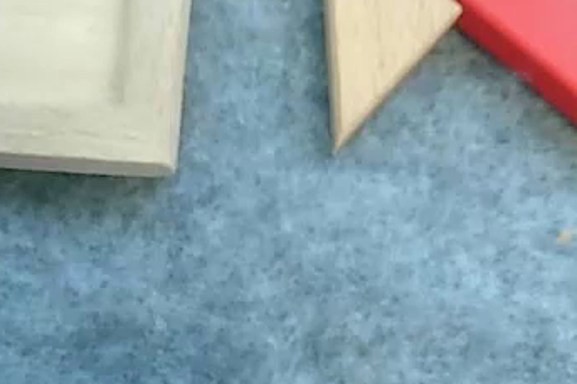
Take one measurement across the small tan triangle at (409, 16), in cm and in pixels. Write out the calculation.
True span: about 2.4 cm
Opposite edges: (327, 22), (459, 14)
Span in the image = sqrt((459 - 327)^2 + (22 - 14)^2) = 132 px
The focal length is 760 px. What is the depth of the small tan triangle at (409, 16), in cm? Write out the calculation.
Distance from the camera = focal length * true span / span in the image = 760 * 2.4 / 132 = 13.8 cm
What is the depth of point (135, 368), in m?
0.136
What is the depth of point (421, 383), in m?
0.134
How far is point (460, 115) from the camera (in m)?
0.142
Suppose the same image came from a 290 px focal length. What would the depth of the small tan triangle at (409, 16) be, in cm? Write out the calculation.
Distance from the camera = focal length * true span / span in the image = 290 * 2.4 / 132 = 5.3 cm
